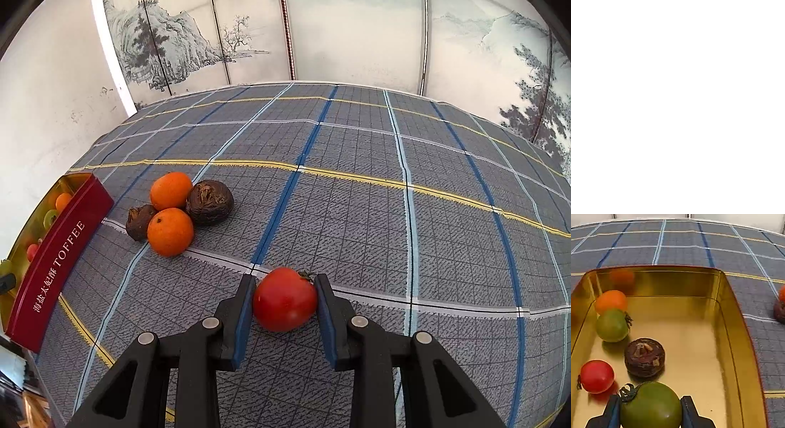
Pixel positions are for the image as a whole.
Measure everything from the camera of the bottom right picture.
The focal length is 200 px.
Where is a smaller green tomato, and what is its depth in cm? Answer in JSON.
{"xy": [612, 325], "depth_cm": 19.9}
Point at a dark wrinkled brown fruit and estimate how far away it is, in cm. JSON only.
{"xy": [644, 357], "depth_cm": 17.7}
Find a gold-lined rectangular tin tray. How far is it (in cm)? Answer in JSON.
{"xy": [741, 337], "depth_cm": 16.8}
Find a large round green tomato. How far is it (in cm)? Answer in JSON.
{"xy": [650, 412], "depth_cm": 9.8}
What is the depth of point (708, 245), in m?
0.38
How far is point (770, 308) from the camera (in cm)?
24.6
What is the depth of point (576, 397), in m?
0.18
